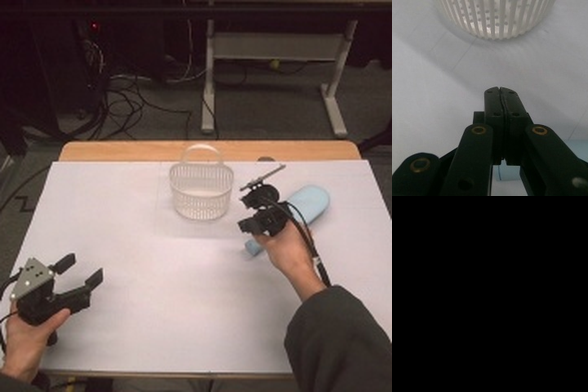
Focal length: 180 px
How far back is the white basket located at (496, 16) relative to pixel (539, 181), as seen by the camera, in mm? No need to be exact. Number only. Answer: 75
Which is closer to the camera if you compare pixel (483, 51) and pixel (522, 151)? Answer: pixel (522, 151)
Calculate the distance from the white basket located at (496, 16) to pixel (581, 62). (in mm) No need to be exact. Number only. Answer: 88
What's the z-distance of pixel (445, 40) from the camera, in mm? No need to be exact. Number only. Answer: 174
How far from the camera would you say pixel (412, 35) is, in mm? No need to be exact. Number only. Answer: 177
Is the camera more than 100 millimeters away from pixel (581, 62)? Answer: Yes
Please tell me the depth of pixel (443, 130) as seen from the camera. (in mm) No need to be exact. Number only. Answer: 156
